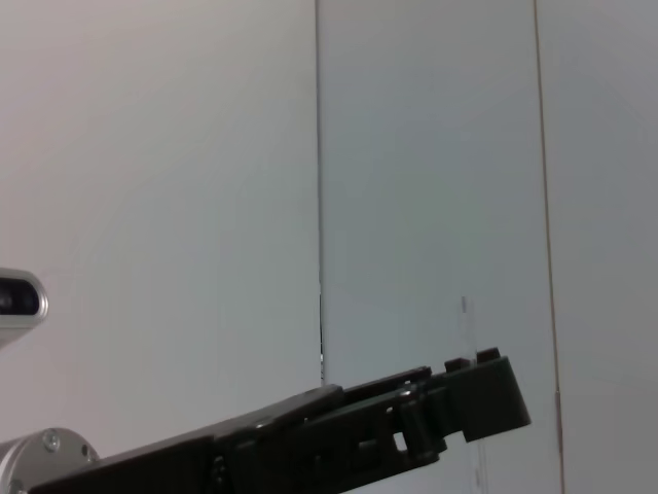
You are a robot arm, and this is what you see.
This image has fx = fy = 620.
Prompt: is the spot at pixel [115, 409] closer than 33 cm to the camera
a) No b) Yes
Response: a) No

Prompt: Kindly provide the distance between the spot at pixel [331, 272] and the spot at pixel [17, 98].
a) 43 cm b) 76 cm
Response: a) 43 cm

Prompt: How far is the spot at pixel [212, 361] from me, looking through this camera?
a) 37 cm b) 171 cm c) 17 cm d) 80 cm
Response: d) 80 cm

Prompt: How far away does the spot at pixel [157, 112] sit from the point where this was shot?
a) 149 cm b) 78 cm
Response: b) 78 cm

